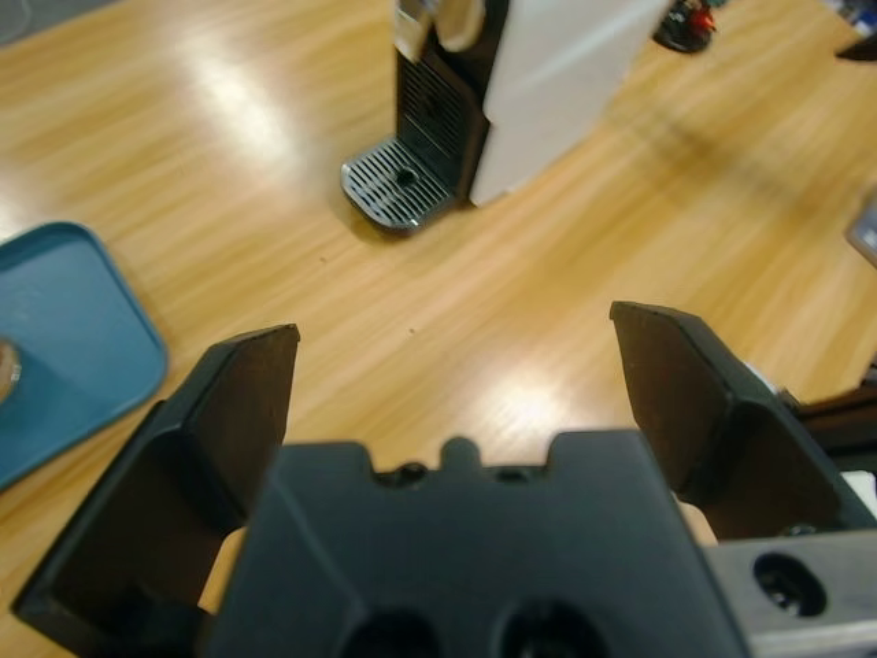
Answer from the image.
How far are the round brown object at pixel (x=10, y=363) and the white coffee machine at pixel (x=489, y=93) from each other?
36.8 centimetres

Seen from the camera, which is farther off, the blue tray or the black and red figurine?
the black and red figurine

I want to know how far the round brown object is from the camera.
26.7 centimetres

